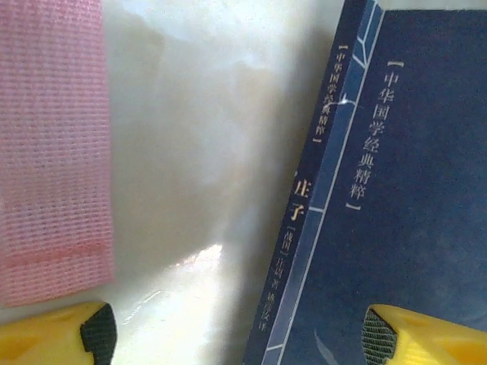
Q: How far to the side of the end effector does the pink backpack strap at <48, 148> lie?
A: Probably 0.045 m left.
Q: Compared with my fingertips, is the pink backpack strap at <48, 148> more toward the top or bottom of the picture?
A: The pink backpack strap at <48, 148> is nearer the top of the picture than the fingertips.
